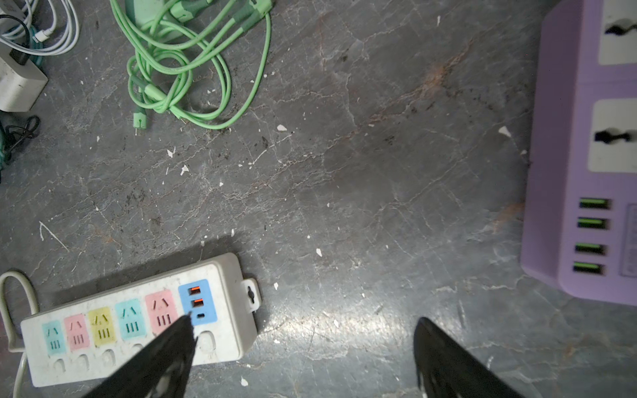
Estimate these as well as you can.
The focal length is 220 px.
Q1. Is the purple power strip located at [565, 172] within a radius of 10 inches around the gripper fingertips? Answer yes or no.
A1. yes

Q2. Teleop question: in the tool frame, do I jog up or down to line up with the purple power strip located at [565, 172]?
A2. up

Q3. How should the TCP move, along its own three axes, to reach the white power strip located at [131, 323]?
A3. left: 6.4 inches, then down: 4.3 inches, then forward: 3.2 inches

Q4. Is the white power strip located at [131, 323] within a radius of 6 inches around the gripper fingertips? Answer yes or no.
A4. no

